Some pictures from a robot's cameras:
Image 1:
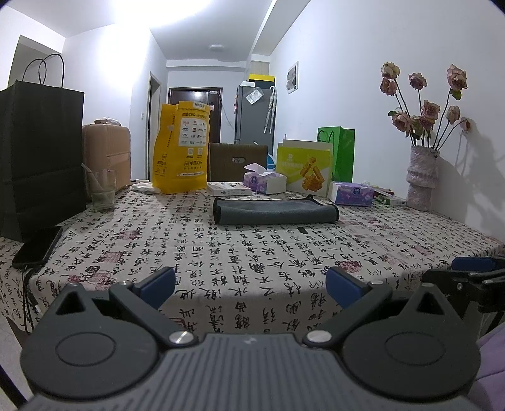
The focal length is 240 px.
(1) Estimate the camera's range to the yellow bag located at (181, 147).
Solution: 70.8 centimeters
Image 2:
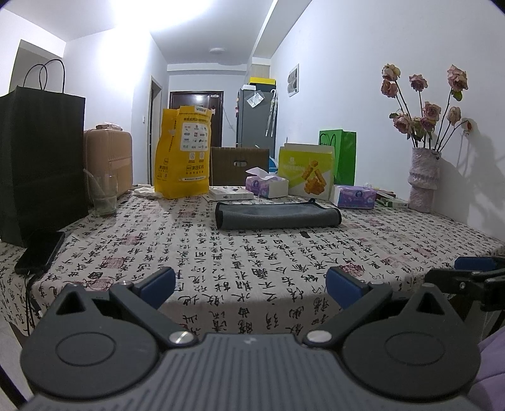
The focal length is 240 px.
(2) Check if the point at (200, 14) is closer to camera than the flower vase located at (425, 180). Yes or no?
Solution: No
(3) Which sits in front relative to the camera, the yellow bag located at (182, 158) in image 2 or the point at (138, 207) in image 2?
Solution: The point at (138, 207) in image 2
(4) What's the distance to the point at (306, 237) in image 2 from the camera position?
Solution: 46.8 centimeters
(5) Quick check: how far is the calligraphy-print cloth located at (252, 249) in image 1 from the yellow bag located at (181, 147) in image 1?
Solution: 47.4 centimeters
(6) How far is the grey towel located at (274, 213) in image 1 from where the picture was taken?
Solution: 50.8 centimeters
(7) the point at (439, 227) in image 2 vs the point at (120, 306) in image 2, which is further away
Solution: The point at (439, 227) in image 2
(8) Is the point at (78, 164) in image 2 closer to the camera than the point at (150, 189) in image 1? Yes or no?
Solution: Yes
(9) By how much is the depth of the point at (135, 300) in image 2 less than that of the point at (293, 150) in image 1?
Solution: 76.4 centimeters
